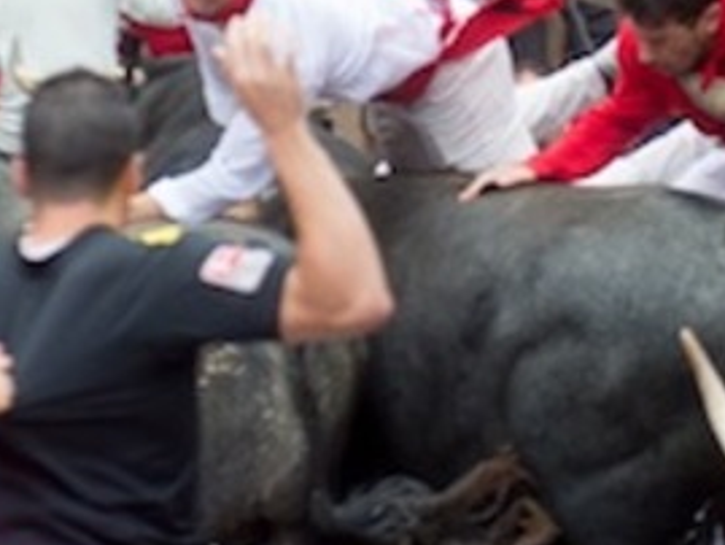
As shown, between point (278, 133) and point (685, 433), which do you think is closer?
point (278, 133)

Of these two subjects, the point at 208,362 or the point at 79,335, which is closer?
the point at 79,335

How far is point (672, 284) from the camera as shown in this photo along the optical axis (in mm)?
9525

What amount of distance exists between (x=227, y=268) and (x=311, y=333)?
179 millimetres

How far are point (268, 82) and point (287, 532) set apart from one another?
140 inches

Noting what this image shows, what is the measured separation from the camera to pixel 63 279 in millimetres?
6656

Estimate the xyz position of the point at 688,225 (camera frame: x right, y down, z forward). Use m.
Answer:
(0.73, -0.11, 9.62)

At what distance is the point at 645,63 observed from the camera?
987 cm

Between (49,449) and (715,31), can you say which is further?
(715,31)

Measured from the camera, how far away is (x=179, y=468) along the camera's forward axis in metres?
6.76

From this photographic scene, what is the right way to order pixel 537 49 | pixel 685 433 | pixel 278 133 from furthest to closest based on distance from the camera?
pixel 537 49 > pixel 685 433 > pixel 278 133

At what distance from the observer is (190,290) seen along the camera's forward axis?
6.53 metres

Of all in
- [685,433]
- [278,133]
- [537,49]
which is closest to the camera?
[278,133]

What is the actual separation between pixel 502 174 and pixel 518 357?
663mm

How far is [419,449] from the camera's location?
33.1 feet

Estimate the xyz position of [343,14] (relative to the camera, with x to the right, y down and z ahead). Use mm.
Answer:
(-45, -615, 10218)

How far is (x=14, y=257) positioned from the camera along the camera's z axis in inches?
268

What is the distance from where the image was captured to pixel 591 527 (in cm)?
957

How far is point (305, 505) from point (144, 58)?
4729 millimetres

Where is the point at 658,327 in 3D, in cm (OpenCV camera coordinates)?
(66, 12, 950)

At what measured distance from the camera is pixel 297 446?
9794mm

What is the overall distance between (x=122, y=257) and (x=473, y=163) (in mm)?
4126

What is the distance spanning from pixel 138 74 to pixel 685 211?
3.55 meters
